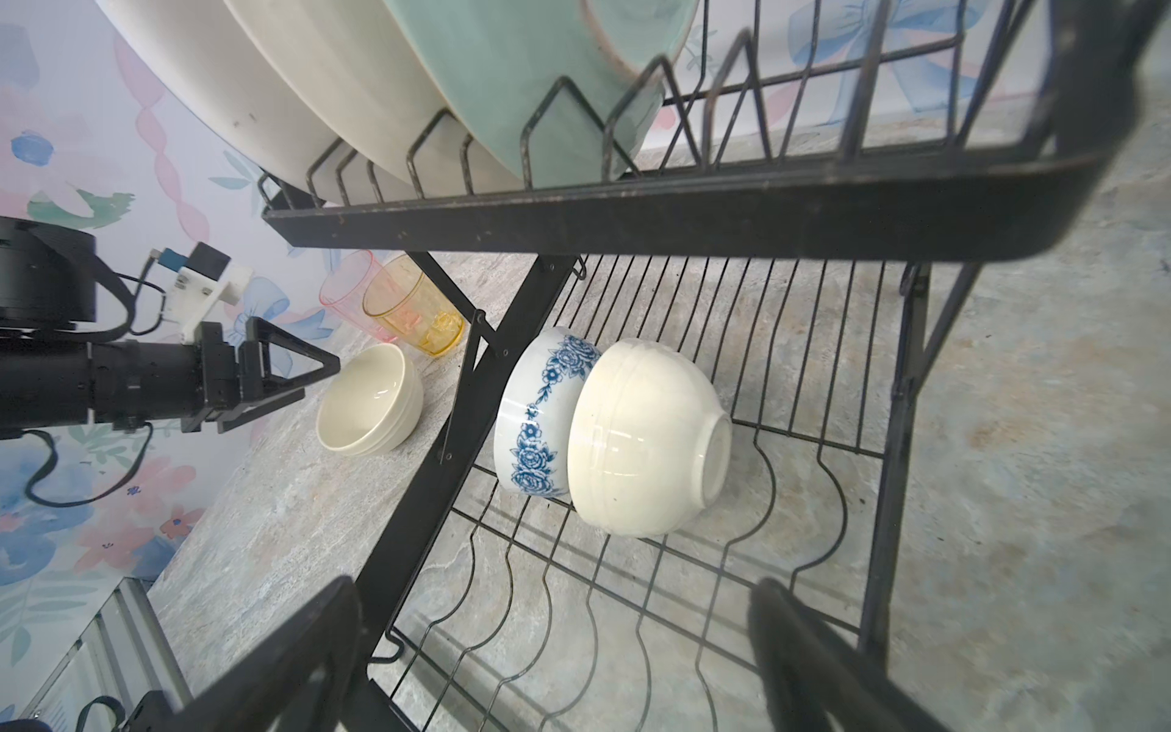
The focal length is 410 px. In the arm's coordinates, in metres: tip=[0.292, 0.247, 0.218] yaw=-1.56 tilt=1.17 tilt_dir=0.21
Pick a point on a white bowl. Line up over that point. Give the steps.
White bowl: pixel (652, 425)
Spot straight below the gripper: (693, 662)
Gap right in the image ≈ 0.017 m (measured parallel to the ground, though from here the point appears left of the landing spot)
Gap up in the image ≈ 0.083 m
Image right, in the arm's axes = (cos(yaw), sin(yaw)) = (cos(-1.56), sin(-1.56)) = (0.011, -1.000)
Image up, in the arm's axes = (-sin(yaw), cos(yaw)) = (1.000, 0.011)
Move = gap right * image right + gap up * image up = 0.017 * (0.011, -1.000) + 0.083 * (1.000, 0.011) = (0.083, -0.016) m
New position = tip + move = (0.292, 0.247) + (0.083, -0.016) = (0.375, 0.231) m
Distance to move = sqrt(0.083^2 + (-0.016)^2) = 0.085 m
Lined up before moving (within 0.02 m)? 0.085 >= 0.02, so no
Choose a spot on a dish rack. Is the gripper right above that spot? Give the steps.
Dish rack: pixel (546, 623)
Spot straight below the gripper: (693, 662)
Gap right in the image ≈ -0.095 m
Gap up in the image ≈ 0.024 m
Image right, in the arm's axes = (cos(yaw), sin(yaw)) = (cos(-1.56), sin(-1.56)) = (0.011, -1.000)
Image up, in the arm's axes = (-sin(yaw), cos(yaw)) = (1.000, 0.011)
Move = gap right * image right + gap up * image up = -0.095 * (0.011, -1.000) + 0.024 * (1.000, 0.011) = (0.023, 0.095) m
New position = tip + move = (0.292, 0.247) + (0.023, 0.095) = (0.315, 0.342) m
Distance to move = sqrt(0.023^2 + 0.095^2) = 0.098 m
Lined up (within 0.02 m)? 0.098 >= 0.02, so no
